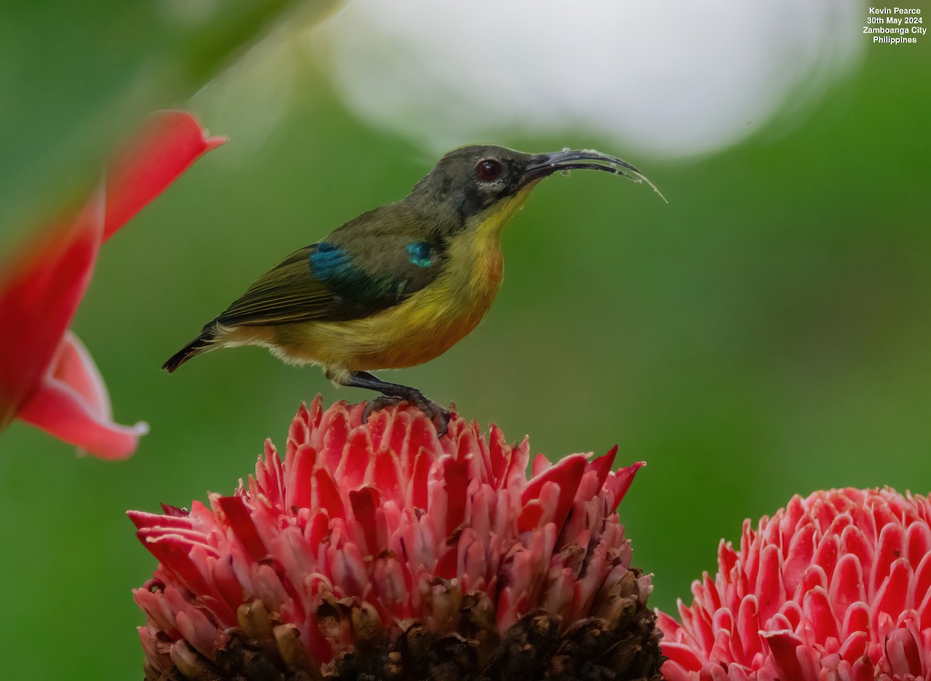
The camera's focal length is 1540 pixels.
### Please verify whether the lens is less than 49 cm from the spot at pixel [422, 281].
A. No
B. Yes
B.

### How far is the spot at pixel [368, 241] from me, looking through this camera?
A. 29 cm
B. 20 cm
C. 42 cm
A.

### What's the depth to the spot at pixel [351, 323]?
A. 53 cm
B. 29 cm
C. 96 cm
B.

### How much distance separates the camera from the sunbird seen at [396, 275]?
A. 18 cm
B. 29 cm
B.

